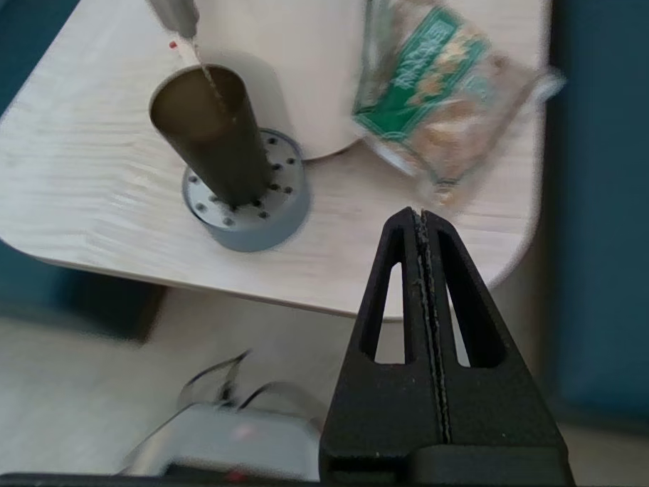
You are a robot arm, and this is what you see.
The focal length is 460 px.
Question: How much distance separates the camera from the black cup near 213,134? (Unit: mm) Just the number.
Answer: 356

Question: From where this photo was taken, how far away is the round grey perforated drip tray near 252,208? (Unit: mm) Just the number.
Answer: 446

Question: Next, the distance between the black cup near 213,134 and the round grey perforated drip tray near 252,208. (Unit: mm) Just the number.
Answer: 104

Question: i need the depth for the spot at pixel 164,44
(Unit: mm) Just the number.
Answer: 634

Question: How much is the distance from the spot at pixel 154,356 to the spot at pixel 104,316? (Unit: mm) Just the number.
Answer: 245

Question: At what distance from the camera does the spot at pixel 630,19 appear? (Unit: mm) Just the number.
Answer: 903

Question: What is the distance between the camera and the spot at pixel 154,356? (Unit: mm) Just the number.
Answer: 1200

